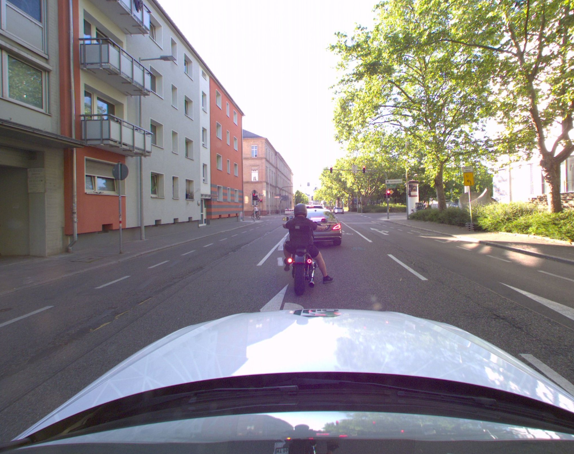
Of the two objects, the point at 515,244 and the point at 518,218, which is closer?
the point at 515,244

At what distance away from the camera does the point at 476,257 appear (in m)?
7.72

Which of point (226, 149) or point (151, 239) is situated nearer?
point (151, 239)

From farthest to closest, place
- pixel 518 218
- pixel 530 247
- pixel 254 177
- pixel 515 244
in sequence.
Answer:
pixel 254 177 → pixel 518 218 → pixel 515 244 → pixel 530 247

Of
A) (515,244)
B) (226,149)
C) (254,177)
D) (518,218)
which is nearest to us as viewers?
(515,244)

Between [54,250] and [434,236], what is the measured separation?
15.2m

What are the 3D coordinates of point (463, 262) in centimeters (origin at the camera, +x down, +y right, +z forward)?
(92, 474, 701)

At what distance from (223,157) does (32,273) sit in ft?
63.4

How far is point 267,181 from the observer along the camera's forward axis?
5114 centimetres

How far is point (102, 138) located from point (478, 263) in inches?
506

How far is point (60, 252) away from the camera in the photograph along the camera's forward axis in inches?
399

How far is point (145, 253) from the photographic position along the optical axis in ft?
35.1

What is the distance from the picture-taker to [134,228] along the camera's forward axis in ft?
45.8

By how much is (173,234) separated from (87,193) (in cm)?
574

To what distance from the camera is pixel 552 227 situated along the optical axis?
9.34 m

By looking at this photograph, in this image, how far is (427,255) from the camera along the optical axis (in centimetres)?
807

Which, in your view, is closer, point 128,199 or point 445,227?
point 128,199

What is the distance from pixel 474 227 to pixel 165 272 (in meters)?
14.6

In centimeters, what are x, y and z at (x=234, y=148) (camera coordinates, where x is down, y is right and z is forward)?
(-813, -537, 2876)

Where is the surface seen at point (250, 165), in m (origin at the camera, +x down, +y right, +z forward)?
(-10.81, -6.25, 48.72)

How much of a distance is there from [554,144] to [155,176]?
61.8 ft

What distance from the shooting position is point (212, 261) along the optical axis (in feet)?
28.0

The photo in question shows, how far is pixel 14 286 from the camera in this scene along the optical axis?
6.59 m
